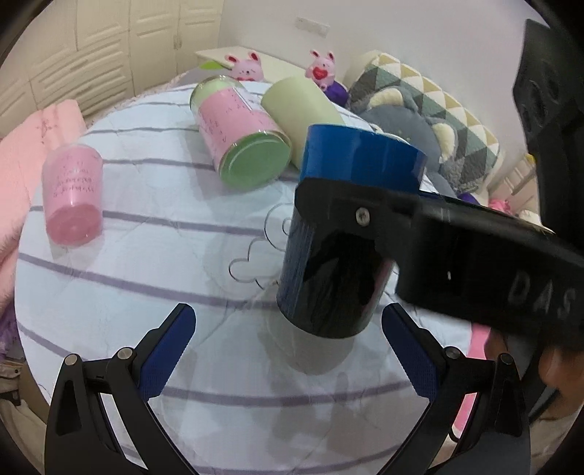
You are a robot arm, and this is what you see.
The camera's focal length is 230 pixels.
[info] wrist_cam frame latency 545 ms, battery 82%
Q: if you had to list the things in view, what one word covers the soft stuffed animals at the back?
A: toys
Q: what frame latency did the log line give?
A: the log line gave a frame latency of 545 ms.
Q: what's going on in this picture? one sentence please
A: a black gripper is over a cloth-covered table with a black and blue cylinder between its fingers, with pink and green cylinders and some plush toys further back.
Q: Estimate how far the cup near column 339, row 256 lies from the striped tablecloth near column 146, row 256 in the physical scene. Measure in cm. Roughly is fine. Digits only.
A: 14
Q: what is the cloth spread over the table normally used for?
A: it's normally used to cover and protect a table.
